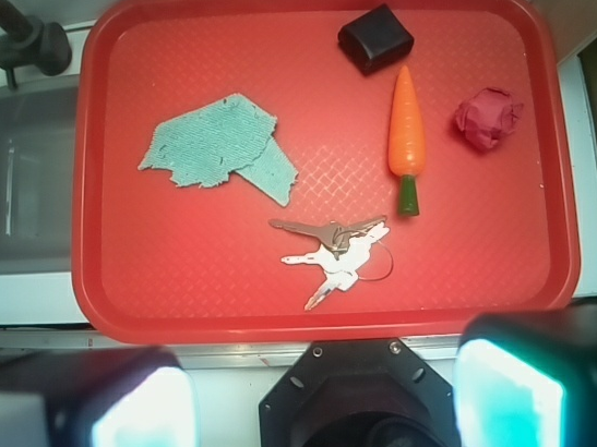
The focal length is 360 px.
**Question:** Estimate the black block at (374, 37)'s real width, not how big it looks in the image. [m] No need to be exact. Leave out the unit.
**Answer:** 0.05

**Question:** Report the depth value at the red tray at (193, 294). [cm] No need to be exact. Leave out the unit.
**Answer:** 28

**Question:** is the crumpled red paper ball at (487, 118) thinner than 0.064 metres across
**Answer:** yes

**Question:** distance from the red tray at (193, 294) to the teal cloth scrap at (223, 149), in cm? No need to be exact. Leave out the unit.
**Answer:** 12

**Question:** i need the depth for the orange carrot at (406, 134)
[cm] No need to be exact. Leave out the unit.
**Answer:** 27

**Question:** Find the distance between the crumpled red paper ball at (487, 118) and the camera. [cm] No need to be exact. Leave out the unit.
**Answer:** 27

